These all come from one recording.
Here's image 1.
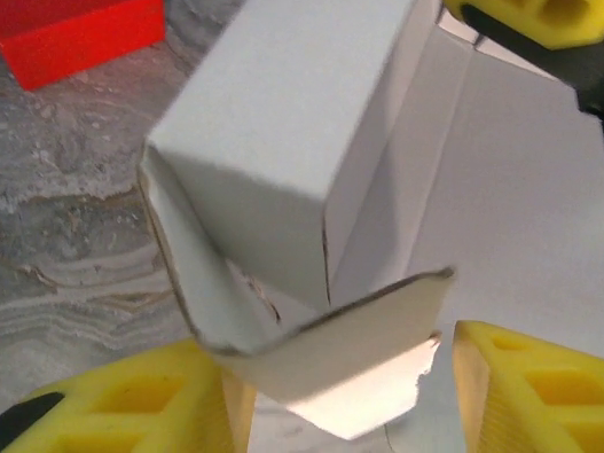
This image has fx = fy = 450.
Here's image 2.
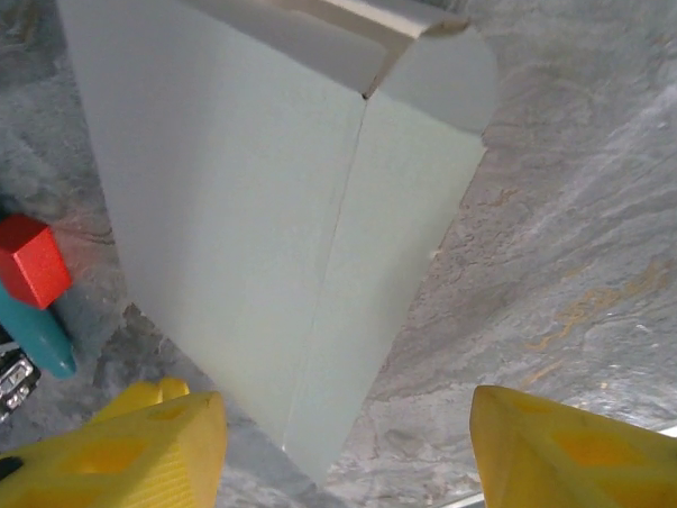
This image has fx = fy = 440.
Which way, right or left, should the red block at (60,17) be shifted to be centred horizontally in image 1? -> right
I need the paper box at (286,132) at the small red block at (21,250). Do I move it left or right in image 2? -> left
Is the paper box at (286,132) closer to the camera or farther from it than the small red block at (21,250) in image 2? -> closer
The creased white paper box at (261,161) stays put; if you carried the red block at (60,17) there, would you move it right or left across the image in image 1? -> right
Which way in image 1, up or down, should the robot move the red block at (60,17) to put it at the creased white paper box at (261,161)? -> down
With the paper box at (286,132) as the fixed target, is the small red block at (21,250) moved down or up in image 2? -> up
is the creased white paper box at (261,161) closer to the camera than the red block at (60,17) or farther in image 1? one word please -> closer
